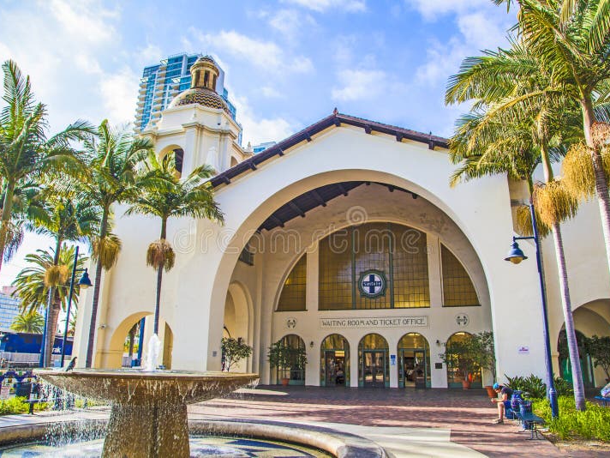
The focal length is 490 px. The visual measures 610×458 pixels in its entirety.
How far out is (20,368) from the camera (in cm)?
3533

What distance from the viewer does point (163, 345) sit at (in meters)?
26.1

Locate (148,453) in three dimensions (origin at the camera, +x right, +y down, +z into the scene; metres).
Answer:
(-2.05, 2.93, 6.35)

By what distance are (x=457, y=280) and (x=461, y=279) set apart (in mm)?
239

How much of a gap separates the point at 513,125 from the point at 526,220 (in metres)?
2.97

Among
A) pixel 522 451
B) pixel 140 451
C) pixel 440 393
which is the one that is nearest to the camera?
pixel 140 451

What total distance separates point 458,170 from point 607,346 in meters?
11.0

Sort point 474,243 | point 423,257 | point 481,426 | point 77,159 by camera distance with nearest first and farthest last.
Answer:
point 481,426, point 77,159, point 474,243, point 423,257

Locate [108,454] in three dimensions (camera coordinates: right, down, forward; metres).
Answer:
(-2.59, 2.97, 6.39)

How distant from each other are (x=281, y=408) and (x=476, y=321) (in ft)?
44.2

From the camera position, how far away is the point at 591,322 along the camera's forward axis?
22.9m

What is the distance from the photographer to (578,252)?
19.1m

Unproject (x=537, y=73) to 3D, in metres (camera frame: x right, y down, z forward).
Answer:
(5.73, -3.83, 12.00)

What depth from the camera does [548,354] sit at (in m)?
11.6

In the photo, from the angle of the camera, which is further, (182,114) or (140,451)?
(182,114)

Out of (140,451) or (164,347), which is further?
(164,347)

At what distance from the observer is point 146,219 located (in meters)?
25.3

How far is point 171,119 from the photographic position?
28675 mm

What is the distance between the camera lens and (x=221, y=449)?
8.47m

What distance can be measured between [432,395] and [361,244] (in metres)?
9.80

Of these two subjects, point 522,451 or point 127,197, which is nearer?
point 522,451

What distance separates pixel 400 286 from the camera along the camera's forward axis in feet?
88.1

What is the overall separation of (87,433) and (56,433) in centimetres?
163
